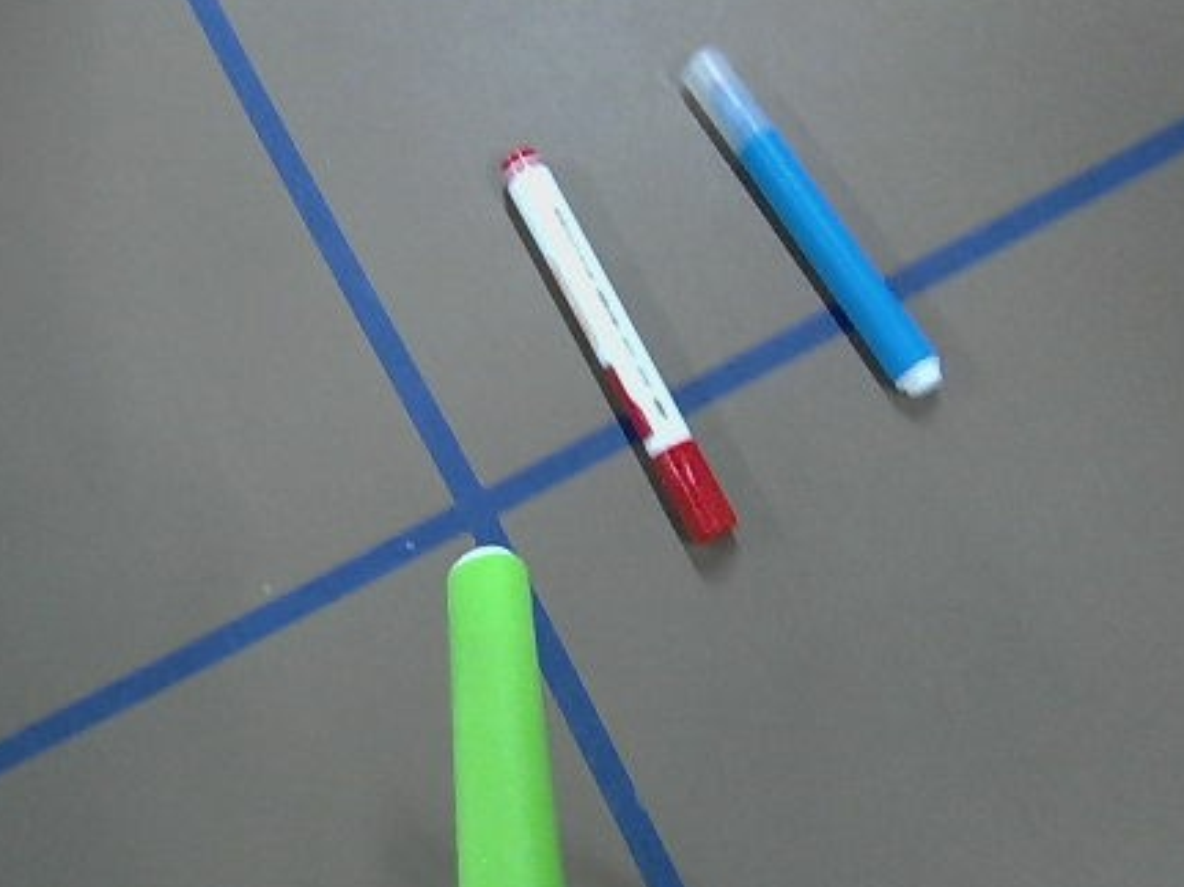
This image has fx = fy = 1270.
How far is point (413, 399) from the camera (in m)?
0.432
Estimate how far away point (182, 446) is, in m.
0.441
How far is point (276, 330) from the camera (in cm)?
44.5
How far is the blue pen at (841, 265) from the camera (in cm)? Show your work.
Actual size: about 13.8 cm
Endpoints: (693, 58), (930, 389)
Apparent size = sqrt((930 - 693)^2 + (389 - 58)^2) = 407 px
Depth = focal length * actual size / apparent size = 1270 * 13.8 / 407 = 43.1 cm
